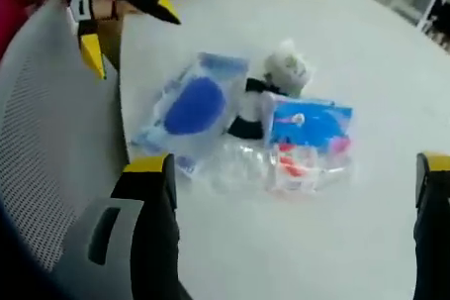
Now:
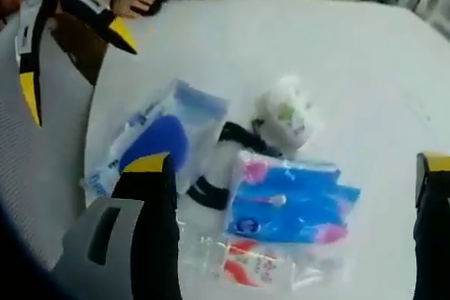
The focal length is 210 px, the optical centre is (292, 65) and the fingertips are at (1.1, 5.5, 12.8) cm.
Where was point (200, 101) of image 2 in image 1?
[225, 62]
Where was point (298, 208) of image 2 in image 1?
[313, 126]
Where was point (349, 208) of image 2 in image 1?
[347, 123]
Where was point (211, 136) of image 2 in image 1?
[239, 87]
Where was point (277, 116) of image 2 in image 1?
[285, 66]
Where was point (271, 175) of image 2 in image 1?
[290, 107]
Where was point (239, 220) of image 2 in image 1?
[276, 137]
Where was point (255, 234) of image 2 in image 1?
[290, 143]
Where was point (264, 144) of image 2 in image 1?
[278, 88]
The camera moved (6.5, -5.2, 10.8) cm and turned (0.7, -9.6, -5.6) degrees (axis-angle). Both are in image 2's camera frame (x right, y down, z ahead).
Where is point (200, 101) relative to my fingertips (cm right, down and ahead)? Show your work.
In image 1: (225, 62)
Lens distortion: too large to triangulate
Depth: about 24.8 cm
Right of the camera: about -11.9 cm
Down from the camera: about 4.6 cm
From the fingertips = (right, down, depth) - fingertips = (-11.9, 4.6, 24.8) - (1.1, 5.5, 12.8) = (-13.0, -0.9, 12.0) cm
Is that point where the fingertips would close? no
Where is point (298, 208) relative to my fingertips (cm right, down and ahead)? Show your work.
In image 1: (313, 126)
Lens distortion: too large to triangulate
Depth: about 17.6 cm
Right of the camera: about 0.5 cm
Down from the camera: about 14.4 cm
From the fingertips = (right, down, depth) - fingertips = (0.5, 14.4, 17.6) - (1.1, 5.5, 12.8) = (-0.6, 8.9, 4.8) cm
Is that point where the fingertips would close? no
